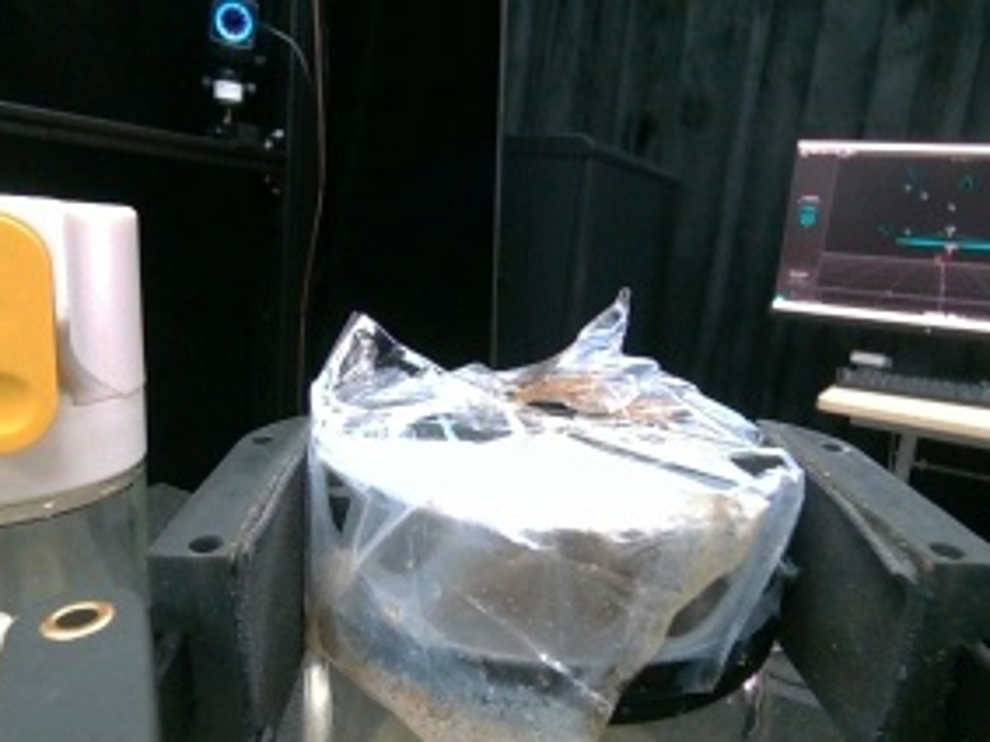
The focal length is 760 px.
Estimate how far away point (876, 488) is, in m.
0.08
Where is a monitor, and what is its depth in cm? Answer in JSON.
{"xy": [963, 236], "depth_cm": 143.9}
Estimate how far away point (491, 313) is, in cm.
132.4
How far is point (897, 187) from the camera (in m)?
1.48
